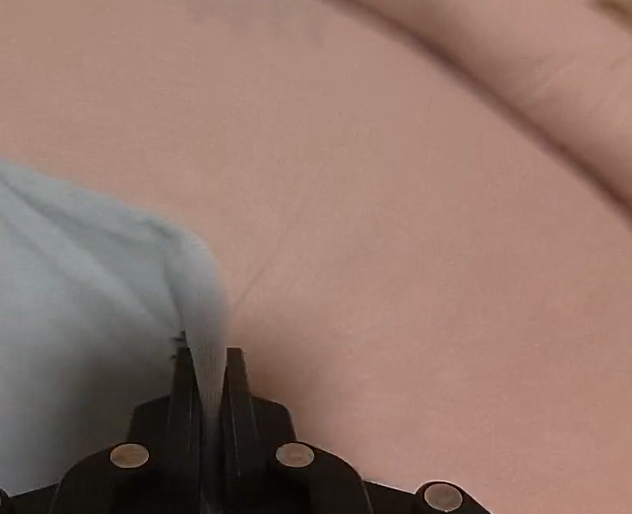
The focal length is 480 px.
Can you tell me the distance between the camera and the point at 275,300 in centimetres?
16.4

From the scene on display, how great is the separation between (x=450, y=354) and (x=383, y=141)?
10.2cm

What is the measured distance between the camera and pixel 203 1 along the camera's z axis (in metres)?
0.231

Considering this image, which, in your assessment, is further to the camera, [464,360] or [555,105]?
[555,105]

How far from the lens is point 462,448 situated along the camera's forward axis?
0.536 feet

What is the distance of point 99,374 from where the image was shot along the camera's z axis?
0.404 feet

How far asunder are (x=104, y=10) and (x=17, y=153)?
103 mm

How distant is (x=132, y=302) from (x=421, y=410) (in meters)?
0.106

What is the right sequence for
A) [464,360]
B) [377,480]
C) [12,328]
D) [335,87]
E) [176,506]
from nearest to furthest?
[176,506], [12,328], [377,480], [464,360], [335,87]

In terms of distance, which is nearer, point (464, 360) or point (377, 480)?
point (377, 480)

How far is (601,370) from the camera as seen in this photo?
0.680 ft

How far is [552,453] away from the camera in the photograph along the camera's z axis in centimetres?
17.7

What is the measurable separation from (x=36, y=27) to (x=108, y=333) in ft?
0.543

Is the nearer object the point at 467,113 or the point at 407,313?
the point at 407,313

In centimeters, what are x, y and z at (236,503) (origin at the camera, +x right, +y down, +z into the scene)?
(-1.2, 4.2, 7.3)

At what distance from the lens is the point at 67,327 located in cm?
12.6

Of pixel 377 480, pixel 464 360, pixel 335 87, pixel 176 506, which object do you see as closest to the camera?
pixel 176 506

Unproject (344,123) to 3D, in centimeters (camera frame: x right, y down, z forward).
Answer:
(1.5, -6.1, 21.8)

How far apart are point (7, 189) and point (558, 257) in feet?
0.821

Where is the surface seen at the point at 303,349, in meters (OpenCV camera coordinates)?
(-0.004, 0.031, 0.160)

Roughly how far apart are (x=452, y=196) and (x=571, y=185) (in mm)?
107

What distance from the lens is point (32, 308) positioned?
0.409 feet

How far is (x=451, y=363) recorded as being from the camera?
17.8 cm
